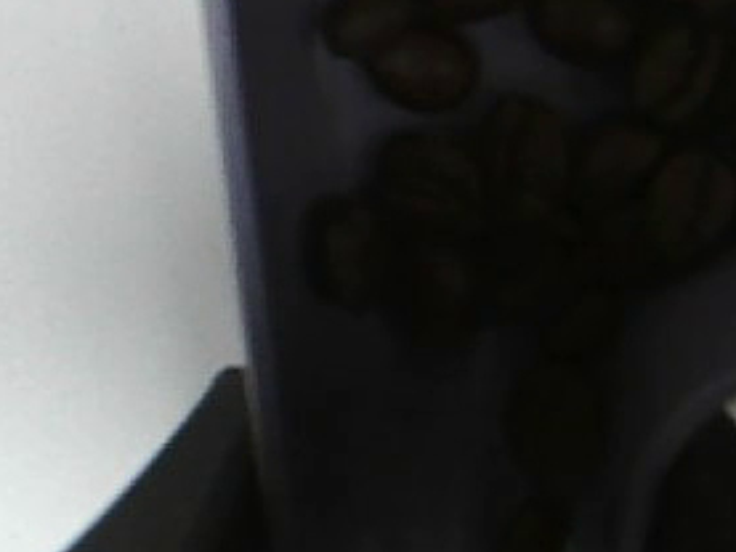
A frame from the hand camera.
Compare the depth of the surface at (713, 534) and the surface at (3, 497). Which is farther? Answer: The surface at (3, 497) lies farther out.
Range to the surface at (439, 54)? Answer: 10.7 centimeters.
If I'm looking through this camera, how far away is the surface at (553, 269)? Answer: That's 11.3 centimeters.
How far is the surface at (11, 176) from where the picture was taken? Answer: Depth: 12.6 centimeters.
